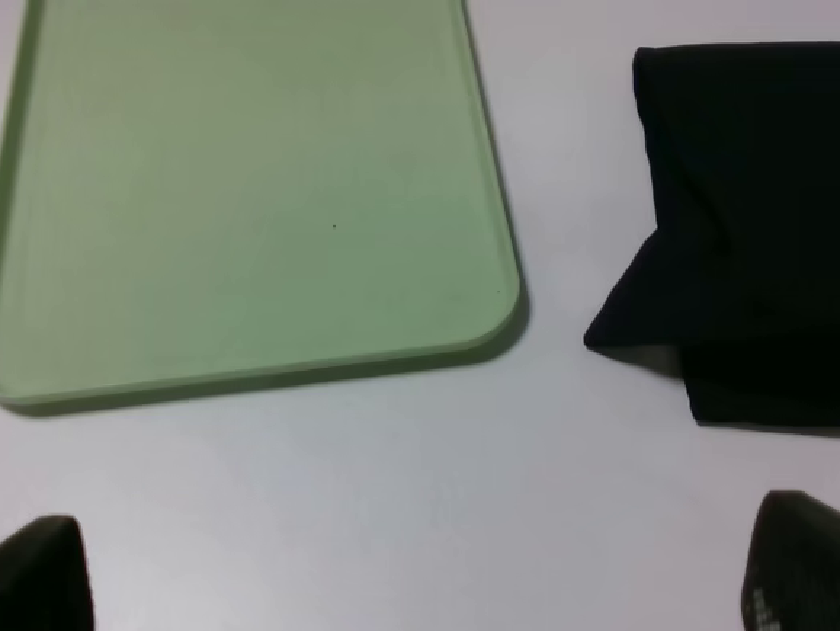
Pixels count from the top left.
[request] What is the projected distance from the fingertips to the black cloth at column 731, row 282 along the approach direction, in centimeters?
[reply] Roughly 25.6 centimeters ahead of the tips.
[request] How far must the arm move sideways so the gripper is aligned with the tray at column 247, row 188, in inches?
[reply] I'd say 2.8 inches left.
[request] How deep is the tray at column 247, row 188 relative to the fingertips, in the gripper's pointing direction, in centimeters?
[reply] 35.8 centimeters in the pointing direction.
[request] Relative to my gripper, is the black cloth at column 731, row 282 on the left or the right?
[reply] Easy: right.
